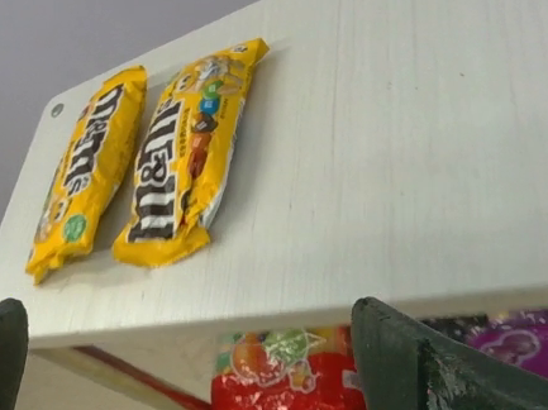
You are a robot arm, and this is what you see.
Should a rope on the yellow candy bag @ [89, 173] be pulled leftwards to centre it in the frame?
no
Does dragging the yellow candy bag @ [89, 173] rightward take it away from the middle of the image?
no
